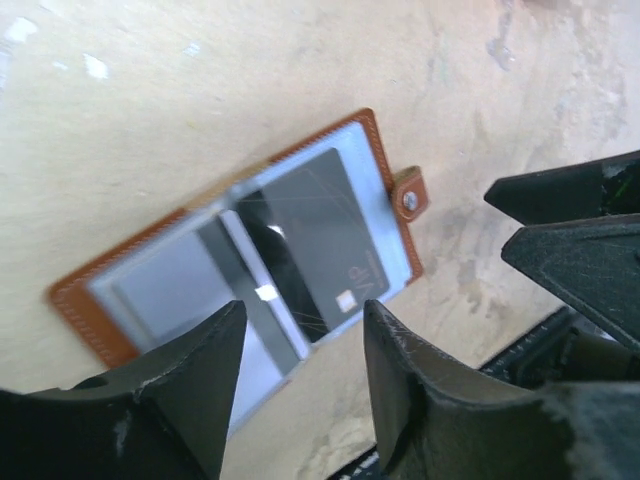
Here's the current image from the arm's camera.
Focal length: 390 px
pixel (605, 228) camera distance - 11.3 cm
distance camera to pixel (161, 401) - 6.7 cm
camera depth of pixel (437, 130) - 25.4 cm
